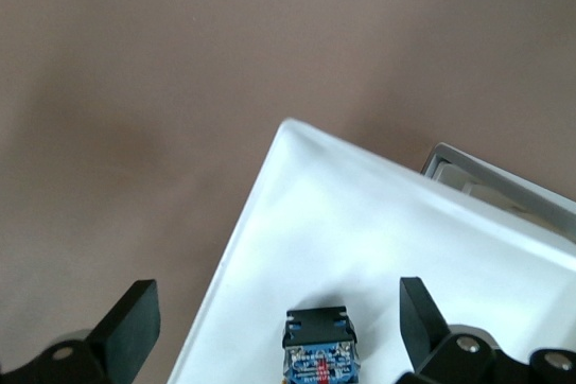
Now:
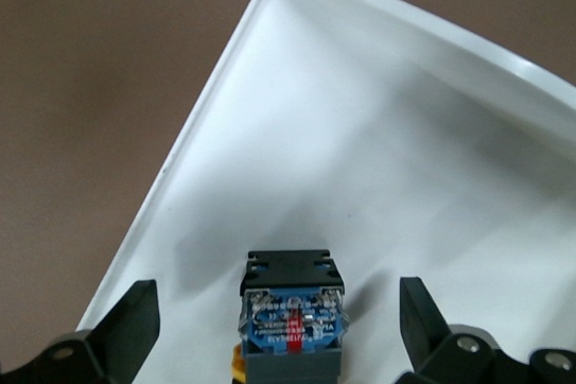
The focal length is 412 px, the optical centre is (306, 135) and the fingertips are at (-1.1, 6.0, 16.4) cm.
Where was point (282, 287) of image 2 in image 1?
[311, 344]
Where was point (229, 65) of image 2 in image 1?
[260, 189]
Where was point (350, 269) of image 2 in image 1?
[361, 322]
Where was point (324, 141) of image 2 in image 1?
[334, 231]
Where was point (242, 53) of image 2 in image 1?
[269, 180]
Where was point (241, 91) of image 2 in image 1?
[271, 205]
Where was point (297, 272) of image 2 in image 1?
[322, 329]
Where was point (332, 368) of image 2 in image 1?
out of view
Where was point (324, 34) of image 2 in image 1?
[326, 161]
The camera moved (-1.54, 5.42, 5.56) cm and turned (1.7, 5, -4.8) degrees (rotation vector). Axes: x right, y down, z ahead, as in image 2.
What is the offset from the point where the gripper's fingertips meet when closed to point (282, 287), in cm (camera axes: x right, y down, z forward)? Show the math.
Match in image 1: (311, 344)
Lens distortion: small
Corrected for the turn = (311, 344) rotated by (-1.7, -5, 4.8) degrees = (256, 359)
Parallax in y = 359 - 287 = 72 px
Pixels from centre = 359 - 135 = 224 px
Depth = (focal length * move down - pixels from centre * move ahead) / parallax = (412 * 5.42 - 224 * 5.56) / 72 = (2233.04 - 1245.44) / 72 = 987.6 / 72 = 13.7 cm
Right of the camera = (x - centre x) * depth / focal length = (282 - 306) * 13.7 / 412 = -0.8 cm
Down from the camera = (y - centre y) * depth / focal length = (287 - 135) * 13.7 / 412 = 5.1 cm
From the fingertips = (right, down, depth) - fingertips = (-0.8, 5.1, 13.7) - (-1.1, 6.0, 16.4) = (0.3, -0.9, -2.7) cm
Between the fingers? maybe
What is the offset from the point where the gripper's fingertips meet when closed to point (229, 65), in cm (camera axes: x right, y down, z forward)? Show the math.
Match in image 1: (260, 189)
Lens distortion: small
Corrected for the turn = (260, 189) rotated by (-1.7, -5, 4.8) degrees = (218, 197)
Parallax in y = 197 - 65 = 132 px
Pixels from centre = 197 - 135 = 62 px
Depth = (focal length * move down - pixels from centre * move ahead) / parallax = (412 * 5.42 - 62 * 5.56) / 132 = (2233.04 - 344.72) / 132 = 1888.32 / 132 = 14.3 cm
Right of the camera = (x - centre x) * depth / focal length = (229 - 306) * 14.3 / 412 = -2.7 cm
Down from the camera = (y - centre y) * depth / focal length = (65 - 135) * 14.3 / 412 = -2.4 cm
From the fingertips = (right, down, depth) - fingertips = (-2.7, -2.4, 14.3) - (-1.1, 6.0, 16.4) = (-1.6, -8.4, -2.1) cm
Between the fingers? no
